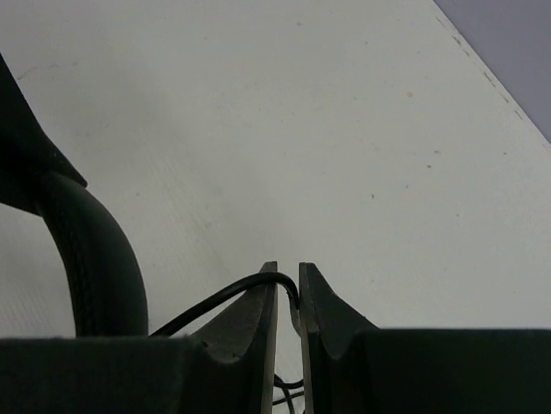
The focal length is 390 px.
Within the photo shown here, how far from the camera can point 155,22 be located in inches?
19.04

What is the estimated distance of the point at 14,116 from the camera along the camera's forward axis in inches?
4.74

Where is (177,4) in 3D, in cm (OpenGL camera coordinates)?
(-12.4, 25.8, -50.0)

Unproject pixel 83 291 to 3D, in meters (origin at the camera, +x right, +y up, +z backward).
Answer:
(-0.056, -0.025, -0.117)

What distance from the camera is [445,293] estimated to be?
1.422ft

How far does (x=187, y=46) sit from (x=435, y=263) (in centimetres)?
39.4

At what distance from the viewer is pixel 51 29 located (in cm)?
45.2

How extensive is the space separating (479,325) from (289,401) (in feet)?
0.758

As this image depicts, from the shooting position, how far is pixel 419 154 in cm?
49.4

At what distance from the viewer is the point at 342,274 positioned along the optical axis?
418mm

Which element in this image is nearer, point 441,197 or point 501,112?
point 441,197

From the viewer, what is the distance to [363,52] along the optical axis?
535mm

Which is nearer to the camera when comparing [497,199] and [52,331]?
[52,331]

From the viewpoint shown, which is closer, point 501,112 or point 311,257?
point 311,257

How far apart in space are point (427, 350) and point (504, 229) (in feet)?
1.720

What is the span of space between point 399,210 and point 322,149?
11.7 cm

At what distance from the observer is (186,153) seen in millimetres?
431

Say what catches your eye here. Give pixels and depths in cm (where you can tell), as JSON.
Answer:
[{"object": "headband", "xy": [99, 253], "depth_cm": 12.3}, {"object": "cable", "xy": [214, 298]}]
